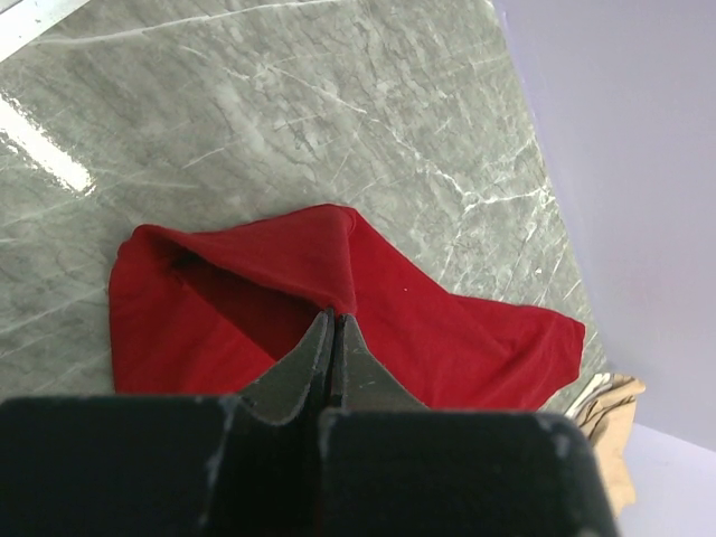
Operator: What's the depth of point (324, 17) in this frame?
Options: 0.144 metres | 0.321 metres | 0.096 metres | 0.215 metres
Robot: 0.321 metres
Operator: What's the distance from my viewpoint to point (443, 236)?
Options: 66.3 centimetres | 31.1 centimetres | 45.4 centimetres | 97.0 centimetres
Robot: 45.4 centimetres
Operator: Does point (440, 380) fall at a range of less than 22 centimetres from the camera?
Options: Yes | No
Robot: No
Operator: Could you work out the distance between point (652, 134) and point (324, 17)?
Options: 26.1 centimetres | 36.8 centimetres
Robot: 36.8 centimetres
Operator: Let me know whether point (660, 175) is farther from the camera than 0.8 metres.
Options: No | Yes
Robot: No
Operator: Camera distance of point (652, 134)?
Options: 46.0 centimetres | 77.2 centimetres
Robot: 46.0 centimetres
